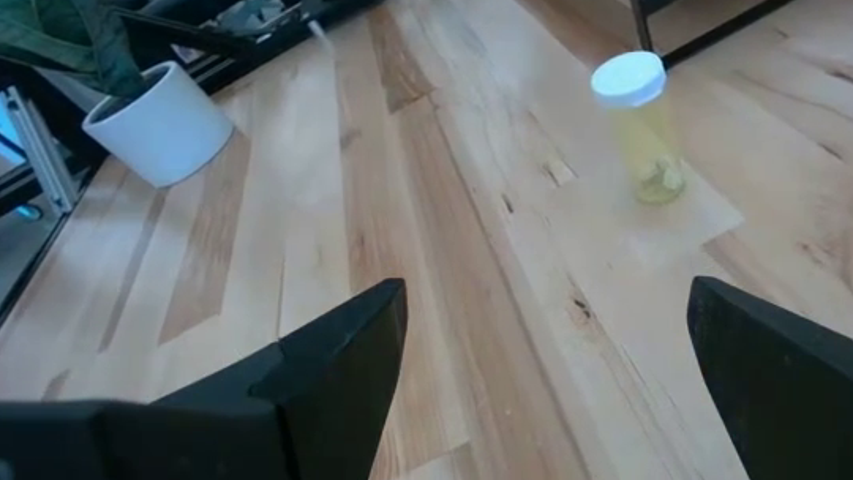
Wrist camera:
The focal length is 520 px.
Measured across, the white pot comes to 9 cm.
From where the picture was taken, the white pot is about 44 cm away.
